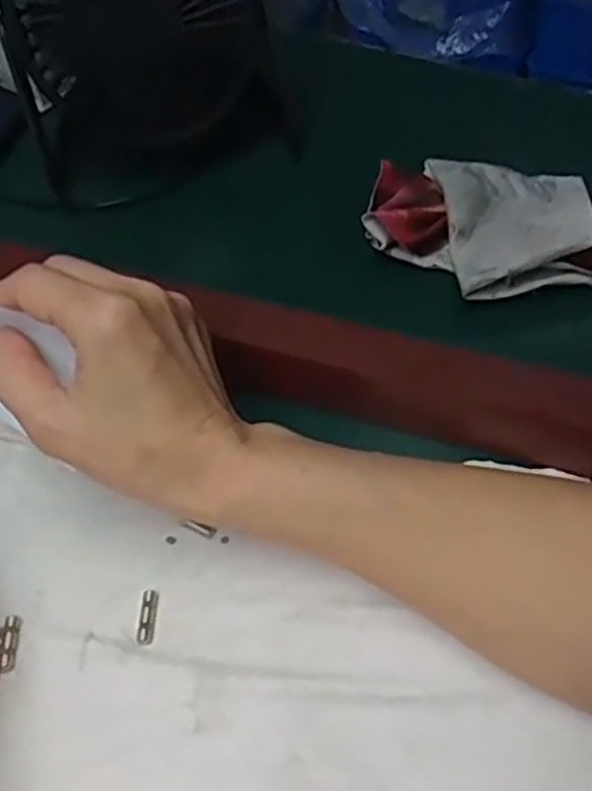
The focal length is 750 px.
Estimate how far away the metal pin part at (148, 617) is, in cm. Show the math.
Edges: (151, 588), (143, 645)
Physical size ≈ 2.2 cm
Size in pixels = sqrt((151 - 143)^2 + (645 - 588)^2) = 58 px
Depth = focal length * physical size / size in pixels = 750 * 2.2 / 58 = 28.4 cm
